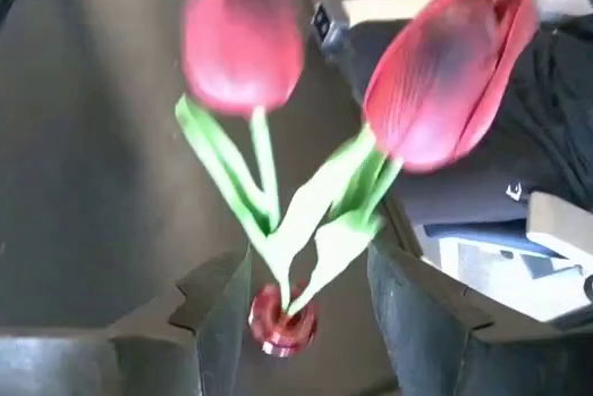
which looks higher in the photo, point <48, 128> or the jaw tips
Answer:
point <48, 128>
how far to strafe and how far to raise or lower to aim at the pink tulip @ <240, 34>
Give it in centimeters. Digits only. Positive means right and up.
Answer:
[-2.1, 6.3]
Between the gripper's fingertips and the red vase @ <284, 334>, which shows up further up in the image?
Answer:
the gripper's fingertips
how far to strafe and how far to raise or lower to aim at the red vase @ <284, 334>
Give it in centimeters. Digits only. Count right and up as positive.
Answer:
[-0.8, -11.7]
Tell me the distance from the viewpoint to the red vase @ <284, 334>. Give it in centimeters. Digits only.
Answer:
24.7
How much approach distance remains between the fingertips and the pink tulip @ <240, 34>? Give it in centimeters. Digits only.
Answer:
1.8
